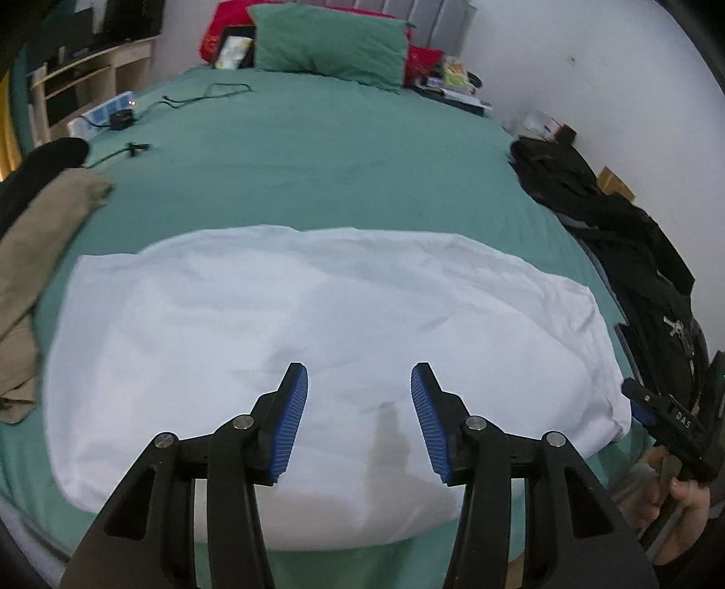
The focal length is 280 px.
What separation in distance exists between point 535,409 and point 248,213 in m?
0.33

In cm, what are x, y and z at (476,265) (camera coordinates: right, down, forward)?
(13.1, -3.5, 29.2)

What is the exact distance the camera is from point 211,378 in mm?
153

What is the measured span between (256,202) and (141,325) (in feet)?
0.59

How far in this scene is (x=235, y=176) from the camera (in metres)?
0.30

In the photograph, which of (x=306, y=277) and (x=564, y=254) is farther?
(x=564, y=254)

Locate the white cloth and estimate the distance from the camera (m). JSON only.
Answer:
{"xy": [317, 345], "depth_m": 0.186}

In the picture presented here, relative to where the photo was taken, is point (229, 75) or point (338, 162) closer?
point (338, 162)

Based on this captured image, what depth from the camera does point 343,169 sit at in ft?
1.19

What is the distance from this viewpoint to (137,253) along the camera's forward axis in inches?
8.00

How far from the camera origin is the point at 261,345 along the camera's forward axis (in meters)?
0.18

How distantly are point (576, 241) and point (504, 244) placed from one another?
0.916ft

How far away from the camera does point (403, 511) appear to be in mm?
128

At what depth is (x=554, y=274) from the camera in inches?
13.57

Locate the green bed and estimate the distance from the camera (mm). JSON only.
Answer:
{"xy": [317, 159], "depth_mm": 369}

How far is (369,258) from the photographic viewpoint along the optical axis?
0.835 feet

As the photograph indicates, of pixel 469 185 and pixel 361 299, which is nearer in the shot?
pixel 361 299

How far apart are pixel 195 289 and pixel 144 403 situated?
97 millimetres

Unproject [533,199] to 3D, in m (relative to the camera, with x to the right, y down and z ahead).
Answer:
(0.390, -0.217, 0.511)
